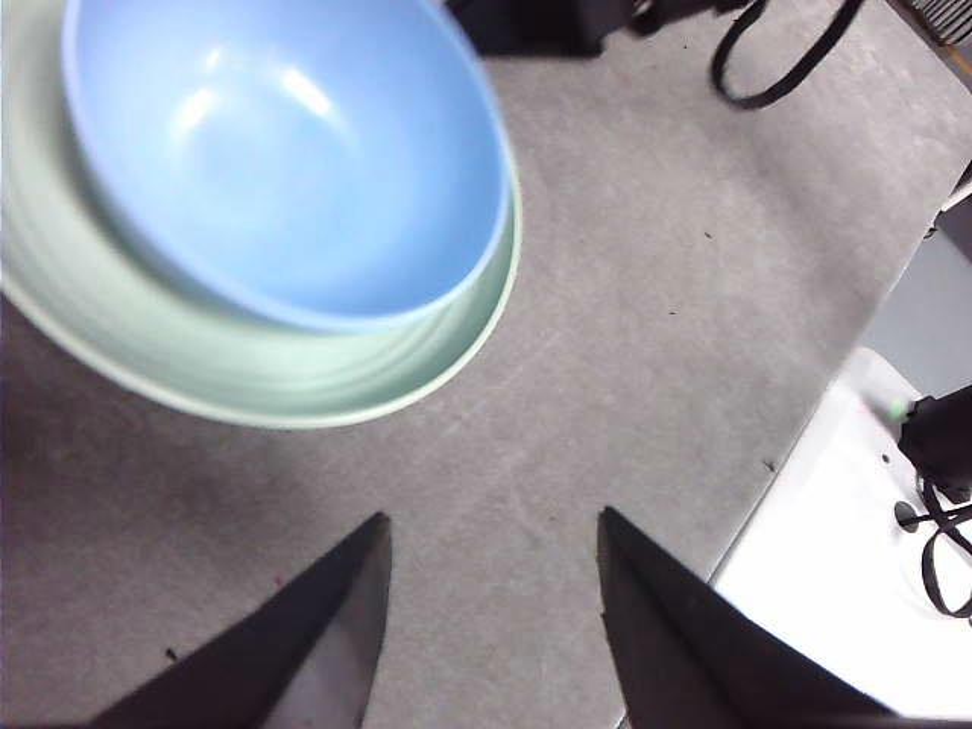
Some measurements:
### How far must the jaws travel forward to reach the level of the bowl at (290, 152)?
Approximately 18.6 cm.

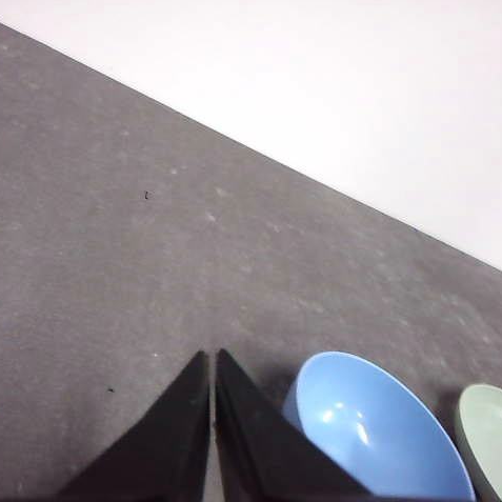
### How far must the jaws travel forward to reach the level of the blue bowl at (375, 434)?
Approximately 18.2 cm.

